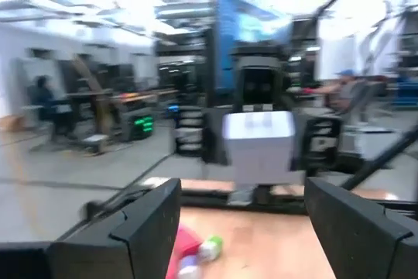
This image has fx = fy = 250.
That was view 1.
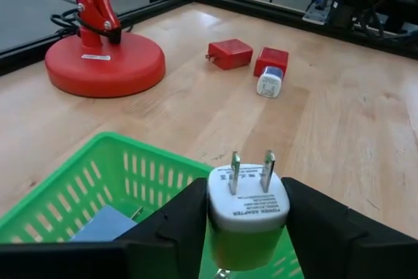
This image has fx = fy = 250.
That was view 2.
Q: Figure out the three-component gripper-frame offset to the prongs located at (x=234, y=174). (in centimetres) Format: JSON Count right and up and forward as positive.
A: {"right_cm": -0.4, "up_cm": 1.3, "forward_cm": -1.5}
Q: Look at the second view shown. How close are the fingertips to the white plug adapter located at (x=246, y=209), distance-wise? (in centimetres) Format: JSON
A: {"estimate_cm": 2.6}
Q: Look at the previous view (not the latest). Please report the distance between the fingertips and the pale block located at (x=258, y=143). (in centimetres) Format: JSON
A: {"estimate_cm": 7.0}
